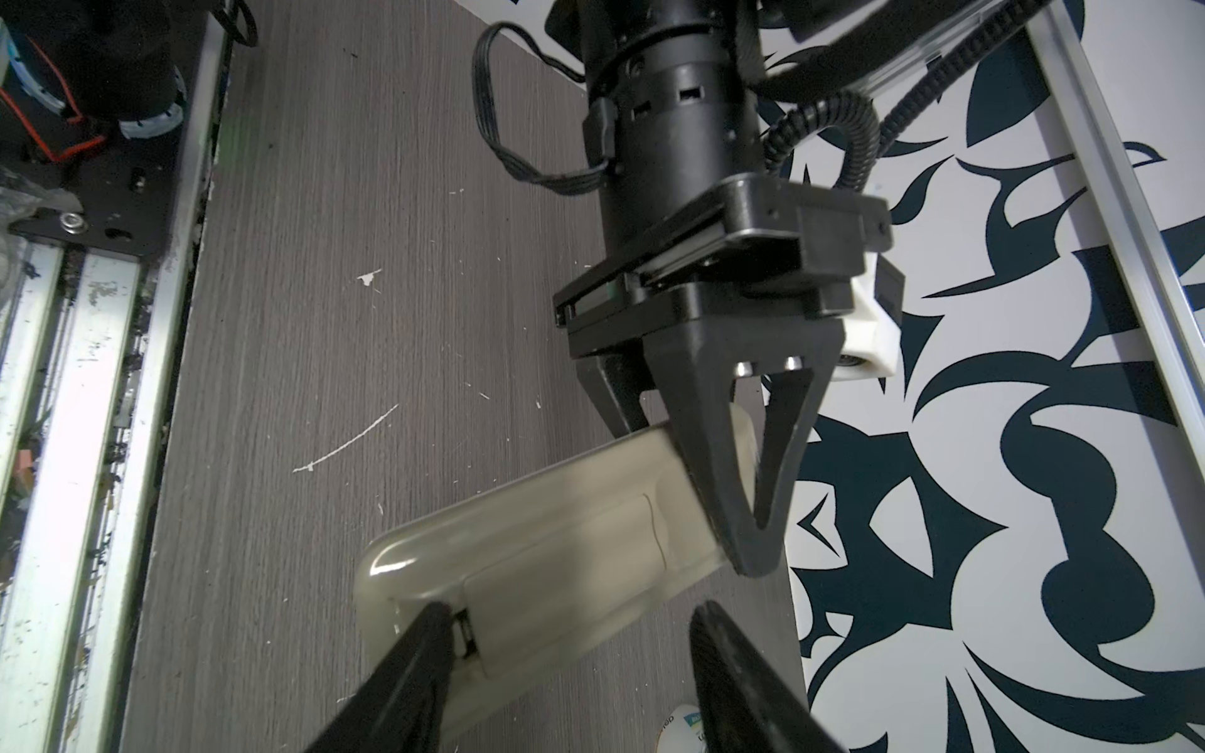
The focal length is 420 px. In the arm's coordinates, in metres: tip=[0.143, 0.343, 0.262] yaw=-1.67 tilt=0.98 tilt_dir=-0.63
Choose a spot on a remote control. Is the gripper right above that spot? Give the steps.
Remote control: at (541, 553)
Spot straight below the gripper: (538, 614)
Error right in the image ≈ 0.000 m
Error up in the image ≈ 0.013 m
Image right, in the arm's axes = (cos(yaw), sin(yaw)) = (cos(-1.67), sin(-1.67)) = (-0.099, -0.995)
Image up, in the arm's axes = (-sin(yaw), cos(yaw)) = (0.995, -0.099)
Move = error right × image right + error up × image up = 0.000 × (-0.099, -0.995) + 0.013 × (0.995, -0.099) = (0.013, -0.001) m
New position = tip + move = (0.143, 0.343) + (0.013, -0.001) = (0.156, 0.342) m
Length of the move = √(0.013² + (-0.001)²) = 0.013 m
Lined up (within 0.02 m)? 0.013 < 0.02, so yes
